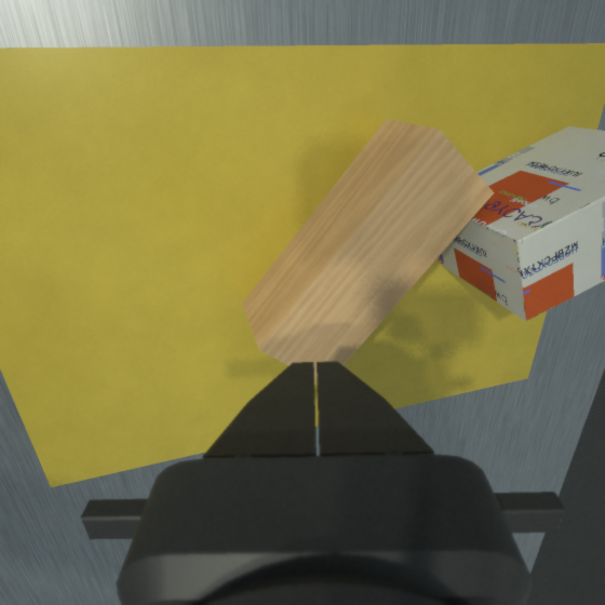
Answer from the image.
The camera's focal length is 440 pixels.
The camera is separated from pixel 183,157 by 24 centimeters.
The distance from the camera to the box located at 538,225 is 22 centimeters.
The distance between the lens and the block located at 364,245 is 23 centimeters.
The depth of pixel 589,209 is 22 centimeters.
